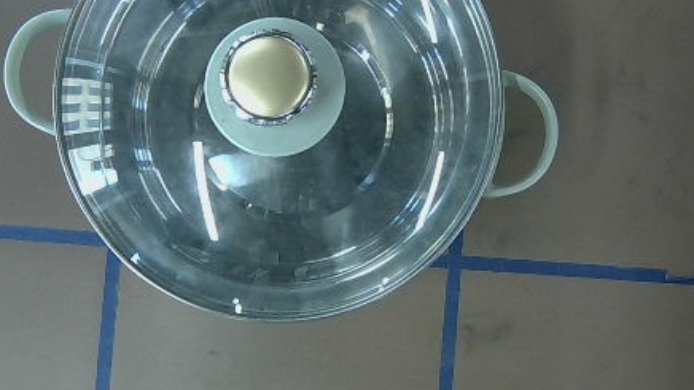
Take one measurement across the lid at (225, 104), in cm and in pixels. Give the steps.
Physical span ~ 24.3 cm
Edges: (59, 122), (499, 75)
Apparent span = sqrt((499 - 59)**2 + (122 - 75)**2) = 443 px
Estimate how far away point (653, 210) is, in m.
0.532
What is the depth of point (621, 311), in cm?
53.0
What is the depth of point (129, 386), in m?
0.524
